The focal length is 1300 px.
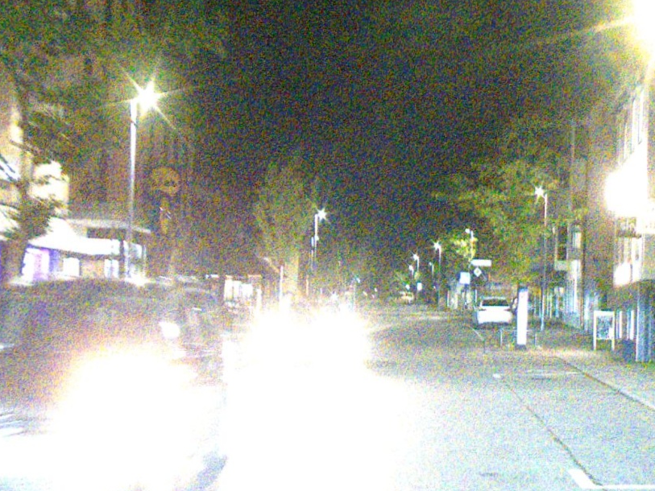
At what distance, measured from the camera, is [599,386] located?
2348 centimetres

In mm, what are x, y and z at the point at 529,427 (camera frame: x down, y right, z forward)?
(2146, 2487, 15849)

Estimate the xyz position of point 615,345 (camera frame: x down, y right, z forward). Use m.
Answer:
(2.82, 8.53, 37.99)

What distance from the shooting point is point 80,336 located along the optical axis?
36.9 ft

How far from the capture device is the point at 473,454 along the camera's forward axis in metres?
13.2

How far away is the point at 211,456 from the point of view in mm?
10592

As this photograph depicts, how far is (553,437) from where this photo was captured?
14657 mm

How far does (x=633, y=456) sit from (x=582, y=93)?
44234mm

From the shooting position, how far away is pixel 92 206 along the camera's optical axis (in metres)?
41.0

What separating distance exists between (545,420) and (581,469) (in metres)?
5.01

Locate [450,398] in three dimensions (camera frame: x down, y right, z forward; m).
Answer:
(2.33, 1.96, 20.58)

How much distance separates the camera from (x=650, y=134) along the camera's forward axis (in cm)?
3316

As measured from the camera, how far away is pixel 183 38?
53.8 feet

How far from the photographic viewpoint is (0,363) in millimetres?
9623
